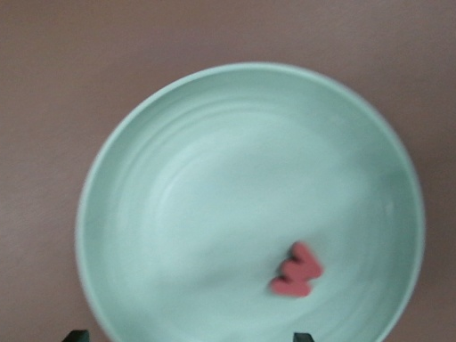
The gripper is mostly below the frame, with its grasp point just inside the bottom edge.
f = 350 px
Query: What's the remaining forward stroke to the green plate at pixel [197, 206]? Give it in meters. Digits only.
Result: 0.058
